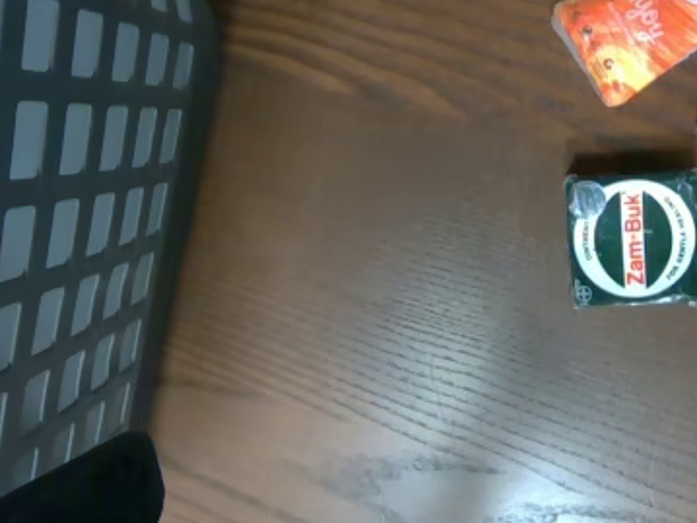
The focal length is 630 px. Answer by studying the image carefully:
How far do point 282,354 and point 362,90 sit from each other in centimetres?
15.6

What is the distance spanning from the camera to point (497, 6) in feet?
0.99

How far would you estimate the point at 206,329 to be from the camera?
0.39 meters

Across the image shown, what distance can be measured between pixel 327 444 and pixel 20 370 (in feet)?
0.56

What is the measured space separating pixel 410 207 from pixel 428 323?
2.52 inches

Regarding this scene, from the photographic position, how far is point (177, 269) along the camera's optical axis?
384 millimetres

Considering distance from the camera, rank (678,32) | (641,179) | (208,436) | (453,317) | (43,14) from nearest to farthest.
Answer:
(43,14) < (678,32) < (641,179) < (453,317) < (208,436)

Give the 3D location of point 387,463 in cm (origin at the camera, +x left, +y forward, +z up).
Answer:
(-2.3, 36.5, -11.6)

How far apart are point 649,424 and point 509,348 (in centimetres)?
8.3

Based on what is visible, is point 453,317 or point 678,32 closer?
point 678,32

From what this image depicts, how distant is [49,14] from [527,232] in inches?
8.68

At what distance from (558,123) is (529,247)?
0.213ft

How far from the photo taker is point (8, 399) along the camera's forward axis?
0.26m

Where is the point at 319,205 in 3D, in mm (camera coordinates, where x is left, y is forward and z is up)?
(14, 352, 31)

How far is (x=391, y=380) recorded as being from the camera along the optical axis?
0.36 m

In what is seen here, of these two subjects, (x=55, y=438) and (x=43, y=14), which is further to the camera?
(x=55, y=438)

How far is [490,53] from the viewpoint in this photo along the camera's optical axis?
0.31 metres

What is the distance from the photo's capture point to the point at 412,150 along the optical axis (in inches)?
12.98

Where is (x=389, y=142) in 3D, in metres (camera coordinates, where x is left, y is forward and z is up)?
(-0.022, 0.333, 0.062)

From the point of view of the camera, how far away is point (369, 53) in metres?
0.33

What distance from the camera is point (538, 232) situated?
1.031 feet

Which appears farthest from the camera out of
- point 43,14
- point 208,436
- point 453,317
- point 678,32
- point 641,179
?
point 208,436

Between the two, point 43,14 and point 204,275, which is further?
point 204,275
